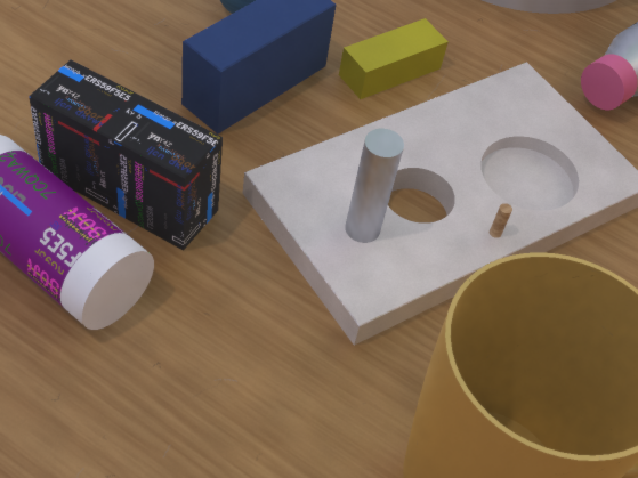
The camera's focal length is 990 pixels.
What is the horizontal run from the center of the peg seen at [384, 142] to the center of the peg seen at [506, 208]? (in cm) 7.0
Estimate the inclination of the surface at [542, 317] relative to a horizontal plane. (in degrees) 87
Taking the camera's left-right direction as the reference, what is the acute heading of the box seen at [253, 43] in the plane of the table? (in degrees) 46
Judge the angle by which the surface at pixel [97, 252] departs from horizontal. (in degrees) 6
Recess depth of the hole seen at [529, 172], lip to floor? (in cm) 0.9
